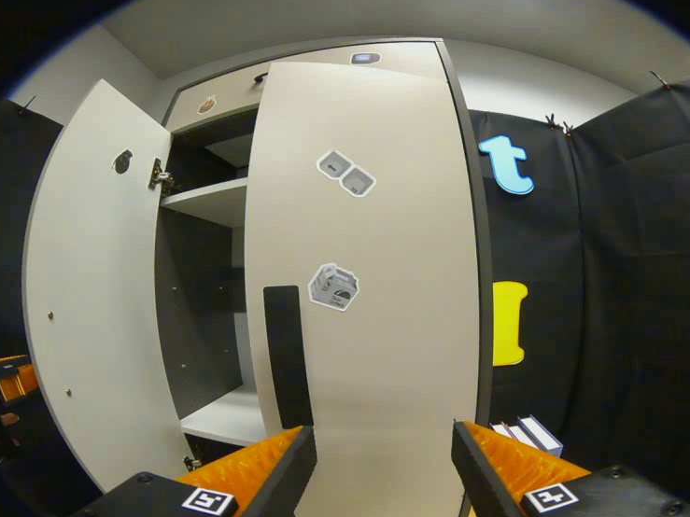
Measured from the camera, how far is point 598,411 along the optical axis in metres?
0.655

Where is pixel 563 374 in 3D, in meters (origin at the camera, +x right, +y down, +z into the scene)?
(0.866, 0.503, 0.867)

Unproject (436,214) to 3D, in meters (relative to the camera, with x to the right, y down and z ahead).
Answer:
(0.106, -0.061, 0.338)

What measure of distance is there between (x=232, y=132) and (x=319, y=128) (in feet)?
0.821

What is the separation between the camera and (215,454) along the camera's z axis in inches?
17.52

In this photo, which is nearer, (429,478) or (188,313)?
(429,478)

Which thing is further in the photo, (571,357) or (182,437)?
(571,357)

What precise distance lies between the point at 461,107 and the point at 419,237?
0.240 m

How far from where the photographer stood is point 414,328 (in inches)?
12.84

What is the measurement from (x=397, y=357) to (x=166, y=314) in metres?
0.397

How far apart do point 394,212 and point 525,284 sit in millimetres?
839

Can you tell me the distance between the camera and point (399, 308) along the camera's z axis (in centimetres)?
33.0

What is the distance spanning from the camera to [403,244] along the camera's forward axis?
33.8 cm

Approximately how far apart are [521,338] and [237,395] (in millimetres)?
947

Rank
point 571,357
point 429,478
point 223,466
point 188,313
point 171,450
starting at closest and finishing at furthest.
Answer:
point 223,466 < point 429,478 < point 171,450 < point 188,313 < point 571,357

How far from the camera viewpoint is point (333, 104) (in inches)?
14.67

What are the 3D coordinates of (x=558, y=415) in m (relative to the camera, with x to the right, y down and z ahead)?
(0.895, 0.730, 0.848)

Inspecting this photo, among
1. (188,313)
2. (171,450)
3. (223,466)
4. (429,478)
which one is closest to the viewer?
(223,466)

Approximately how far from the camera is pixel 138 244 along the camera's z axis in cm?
39.5

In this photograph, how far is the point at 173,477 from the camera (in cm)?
31.4

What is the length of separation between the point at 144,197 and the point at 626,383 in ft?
4.571

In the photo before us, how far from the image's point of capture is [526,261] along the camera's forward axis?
0.932 metres
